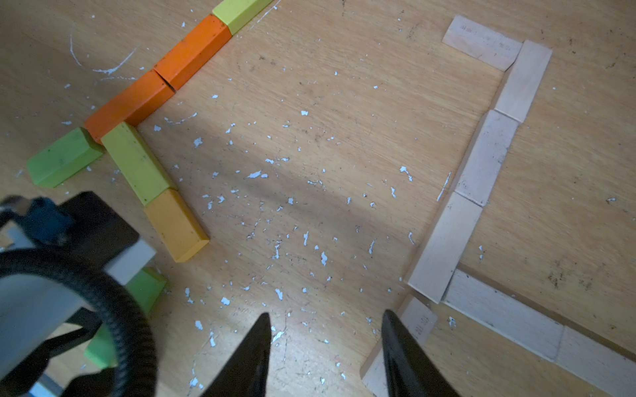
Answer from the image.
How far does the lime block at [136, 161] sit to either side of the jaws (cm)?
18.5 cm to the left.
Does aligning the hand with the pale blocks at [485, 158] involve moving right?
Yep.
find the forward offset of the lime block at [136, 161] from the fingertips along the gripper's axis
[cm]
14.8 cm.
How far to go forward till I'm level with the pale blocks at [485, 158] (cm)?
14.0 cm.
